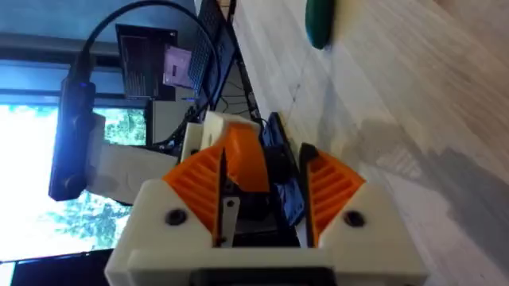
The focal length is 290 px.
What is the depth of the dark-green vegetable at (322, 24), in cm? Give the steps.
Real size ≈ 3.4 cm
Endpoints: (305, 23), (332, 25)
Apparent size = √((332 − 305)² + (25 − 23)²) = 27 px
Depth = focal length × real size / apparent size = 290 × 3.4 / 27 = 36.5 cm
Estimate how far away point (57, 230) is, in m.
3.08
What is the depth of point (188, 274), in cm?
10.8
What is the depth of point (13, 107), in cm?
311.3
